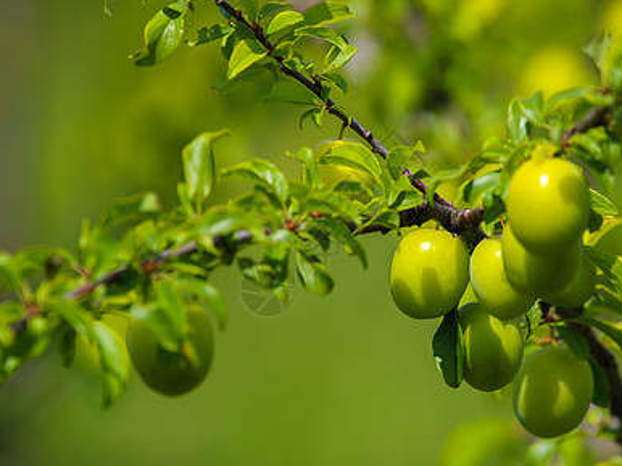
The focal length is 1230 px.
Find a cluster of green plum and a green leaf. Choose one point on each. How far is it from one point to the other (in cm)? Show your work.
Cluster of green plum: pixel (513, 292), depth ≈ 53.4 cm
Green leaf: pixel (111, 363), depth ≈ 50.8 cm
Offset across the image ≈ 17.2 cm
Depth offset = 53.4 - 50.8 = 2.6 cm
Total distance = √(offset across the image² + depth offset²) = √(17.2² + 2.6²) = 17.4 cm
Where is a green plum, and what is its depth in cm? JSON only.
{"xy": [548, 205], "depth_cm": 48.1}
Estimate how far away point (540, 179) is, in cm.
48.6
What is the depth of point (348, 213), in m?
0.535
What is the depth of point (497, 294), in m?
0.533
